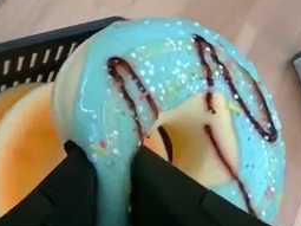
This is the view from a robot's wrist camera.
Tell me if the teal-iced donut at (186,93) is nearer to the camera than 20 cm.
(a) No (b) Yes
(b)

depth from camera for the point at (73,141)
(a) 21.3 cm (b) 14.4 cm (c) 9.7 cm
(c)

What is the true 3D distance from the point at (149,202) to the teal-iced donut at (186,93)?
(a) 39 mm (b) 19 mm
(a)

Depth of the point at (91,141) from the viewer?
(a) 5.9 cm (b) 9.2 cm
(b)

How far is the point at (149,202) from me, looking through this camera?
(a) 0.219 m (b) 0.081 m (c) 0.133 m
(b)

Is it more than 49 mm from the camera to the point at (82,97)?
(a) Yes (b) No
(a)

